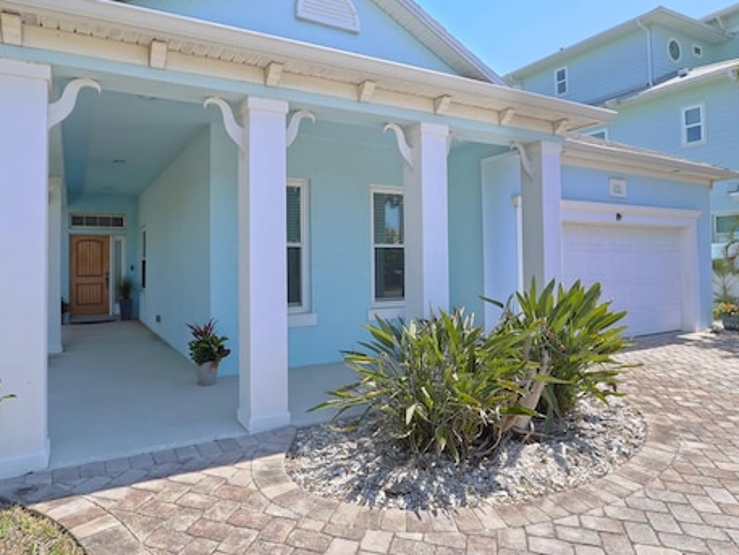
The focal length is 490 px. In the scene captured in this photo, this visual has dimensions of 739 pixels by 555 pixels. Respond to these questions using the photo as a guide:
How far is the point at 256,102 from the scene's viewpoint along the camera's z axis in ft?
14.8

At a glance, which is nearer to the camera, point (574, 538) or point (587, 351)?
point (574, 538)

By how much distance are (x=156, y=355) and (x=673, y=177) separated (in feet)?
33.5

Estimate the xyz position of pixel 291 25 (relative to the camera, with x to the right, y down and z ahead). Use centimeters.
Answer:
(-101, -330, 622)

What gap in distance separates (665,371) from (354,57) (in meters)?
5.76

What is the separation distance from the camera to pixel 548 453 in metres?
3.95

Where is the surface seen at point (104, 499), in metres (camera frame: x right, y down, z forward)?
(-1.75, 1.45, 3.26)

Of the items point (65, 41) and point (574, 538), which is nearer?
point (574, 538)

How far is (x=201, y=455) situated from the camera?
4.01 m

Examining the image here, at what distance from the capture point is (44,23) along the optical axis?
3574mm

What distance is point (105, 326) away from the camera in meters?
12.1

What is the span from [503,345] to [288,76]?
3181 millimetres

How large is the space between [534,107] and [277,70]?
3.29m

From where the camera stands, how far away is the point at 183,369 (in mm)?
7152

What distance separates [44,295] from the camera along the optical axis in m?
3.71

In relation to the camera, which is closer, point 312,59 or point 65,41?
point 65,41

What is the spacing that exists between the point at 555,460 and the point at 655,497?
0.69 m

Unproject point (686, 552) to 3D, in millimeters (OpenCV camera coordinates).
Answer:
(1704, 1473, 2744)

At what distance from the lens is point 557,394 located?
4.55 m

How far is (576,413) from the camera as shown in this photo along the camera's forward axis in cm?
471

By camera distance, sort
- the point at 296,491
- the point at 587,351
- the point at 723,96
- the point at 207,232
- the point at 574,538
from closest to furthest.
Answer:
1. the point at 574,538
2. the point at 296,491
3. the point at 587,351
4. the point at 207,232
5. the point at 723,96

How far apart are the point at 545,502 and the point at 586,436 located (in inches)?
48.9

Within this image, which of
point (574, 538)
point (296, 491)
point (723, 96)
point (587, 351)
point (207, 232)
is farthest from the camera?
point (723, 96)
